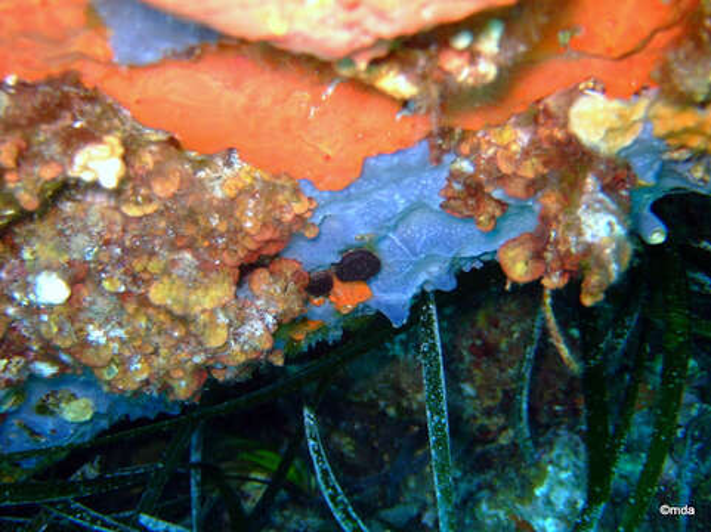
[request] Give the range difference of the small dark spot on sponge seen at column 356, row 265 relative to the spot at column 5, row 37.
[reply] About 7.2 cm.
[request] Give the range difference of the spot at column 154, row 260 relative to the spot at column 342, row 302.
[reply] About -4.4 cm.
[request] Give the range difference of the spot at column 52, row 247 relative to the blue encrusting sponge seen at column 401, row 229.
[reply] About -2.9 cm.
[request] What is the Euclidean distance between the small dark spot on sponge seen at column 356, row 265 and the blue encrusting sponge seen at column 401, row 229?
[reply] I'd say 2.4 cm.
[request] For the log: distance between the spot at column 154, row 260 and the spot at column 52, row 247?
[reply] Best guess: 3.3 cm.
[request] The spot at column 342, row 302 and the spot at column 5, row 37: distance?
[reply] roughly 14.7 cm
